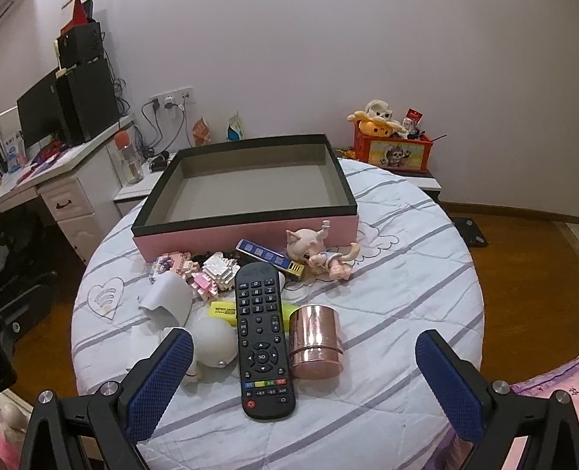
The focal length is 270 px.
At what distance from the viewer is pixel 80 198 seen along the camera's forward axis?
84.2 centimetres

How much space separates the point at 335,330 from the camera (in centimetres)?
20.8

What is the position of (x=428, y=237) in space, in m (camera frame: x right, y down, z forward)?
(0.186, 0.001, 0.323)

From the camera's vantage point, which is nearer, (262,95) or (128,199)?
(128,199)

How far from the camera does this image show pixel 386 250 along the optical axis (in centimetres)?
31.3

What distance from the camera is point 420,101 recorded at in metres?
1.09

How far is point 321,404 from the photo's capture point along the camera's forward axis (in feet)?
0.60

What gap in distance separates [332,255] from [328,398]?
14.1 centimetres

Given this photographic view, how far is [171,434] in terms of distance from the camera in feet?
0.54

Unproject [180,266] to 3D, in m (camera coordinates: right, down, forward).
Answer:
(-0.125, 0.034, 0.284)

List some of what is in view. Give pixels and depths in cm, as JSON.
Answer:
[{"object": "blue box", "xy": [267, 257], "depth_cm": 28.7}, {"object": "pig doll", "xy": [321, 252], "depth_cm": 27.9}, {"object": "round quilt-covered table", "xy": [394, 306], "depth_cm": 25.0}, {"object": "white round toy", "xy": [215, 343], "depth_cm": 20.3}, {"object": "yellow marker", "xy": [224, 309], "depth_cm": 25.4}, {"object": "orange toy box", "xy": [390, 149], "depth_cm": 103.5}]

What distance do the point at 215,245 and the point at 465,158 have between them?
153.0cm

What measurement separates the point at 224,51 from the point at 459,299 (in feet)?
4.13

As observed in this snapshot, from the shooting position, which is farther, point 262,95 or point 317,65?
point 262,95

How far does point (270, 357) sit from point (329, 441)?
0.286ft

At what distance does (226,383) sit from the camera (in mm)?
202

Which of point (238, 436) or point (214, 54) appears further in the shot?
point (214, 54)

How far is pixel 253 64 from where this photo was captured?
1.02 meters
